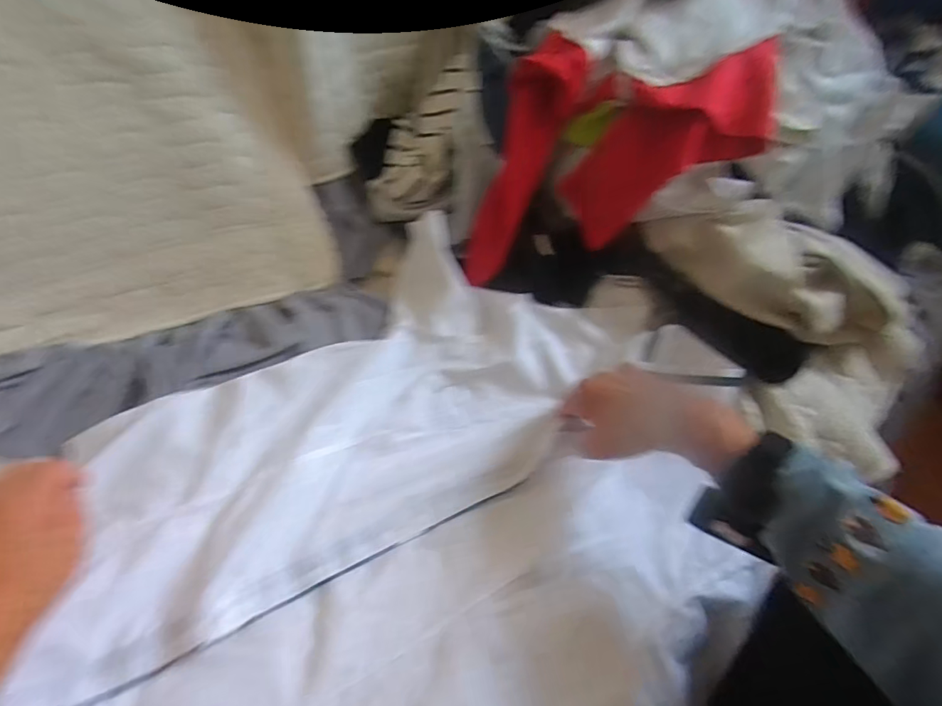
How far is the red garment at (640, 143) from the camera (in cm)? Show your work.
Opposite edges: (470, 281), (774, 40)
True size ≈ 44.2 cm
Size in pixels = √((774 - 470)² + (281 - 40)²) = 388 px
Focal length ≈ 500 px
Distance from the camera = focal length × true size / size in pixels = 500 × 44.2 / 388 = 57.0 cm
